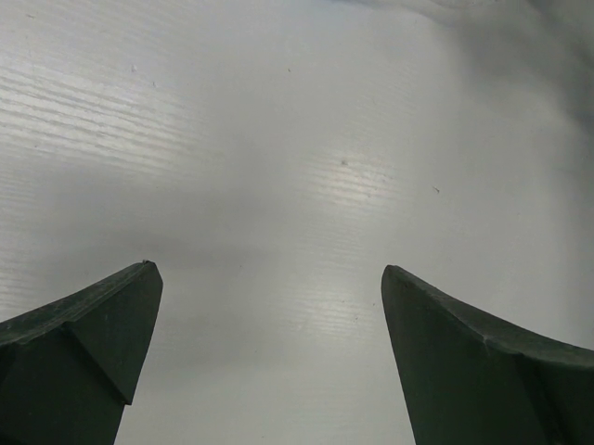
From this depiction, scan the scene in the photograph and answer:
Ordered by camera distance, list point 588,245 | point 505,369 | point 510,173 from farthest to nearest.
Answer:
point 588,245
point 510,173
point 505,369

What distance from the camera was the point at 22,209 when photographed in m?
0.19

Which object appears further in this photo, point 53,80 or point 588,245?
point 588,245

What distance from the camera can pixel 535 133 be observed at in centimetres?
36.9

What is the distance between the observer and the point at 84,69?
19.4 centimetres

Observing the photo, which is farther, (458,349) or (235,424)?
(235,424)

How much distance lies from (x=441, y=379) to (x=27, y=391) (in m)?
0.09

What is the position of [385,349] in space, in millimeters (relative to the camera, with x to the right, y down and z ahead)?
(69, 100, 316)

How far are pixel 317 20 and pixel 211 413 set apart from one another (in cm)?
25.6

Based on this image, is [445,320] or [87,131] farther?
[87,131]

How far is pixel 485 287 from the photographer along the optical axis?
364 mm

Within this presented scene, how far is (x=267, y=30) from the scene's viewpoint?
0.778 feet

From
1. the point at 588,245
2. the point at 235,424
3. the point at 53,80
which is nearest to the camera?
the point at 53,80

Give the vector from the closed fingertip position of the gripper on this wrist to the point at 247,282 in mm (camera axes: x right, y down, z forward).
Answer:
(-21, 19, 102)

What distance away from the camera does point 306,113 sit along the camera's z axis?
25.7 centimetres

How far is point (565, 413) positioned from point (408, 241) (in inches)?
10.38

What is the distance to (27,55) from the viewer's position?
182 mm

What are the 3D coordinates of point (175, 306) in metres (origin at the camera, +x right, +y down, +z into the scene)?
(-0.071, 0.049, 0.231)

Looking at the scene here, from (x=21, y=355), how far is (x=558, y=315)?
48.9cm

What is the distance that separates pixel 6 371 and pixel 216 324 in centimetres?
18.3

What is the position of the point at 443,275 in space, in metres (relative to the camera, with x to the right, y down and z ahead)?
(0.120, 0.044, 0.336)

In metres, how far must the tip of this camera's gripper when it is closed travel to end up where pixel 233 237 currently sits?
0.10

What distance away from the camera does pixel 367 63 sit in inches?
10.78

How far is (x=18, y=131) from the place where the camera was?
0.604 ft

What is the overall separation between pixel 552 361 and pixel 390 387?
28.7cm

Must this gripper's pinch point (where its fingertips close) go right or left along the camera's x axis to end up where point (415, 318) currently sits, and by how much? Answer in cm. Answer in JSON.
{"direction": "right", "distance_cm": 4.3}

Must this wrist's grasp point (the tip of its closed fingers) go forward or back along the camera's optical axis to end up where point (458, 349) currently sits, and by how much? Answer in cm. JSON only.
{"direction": "back", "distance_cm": 6.5}
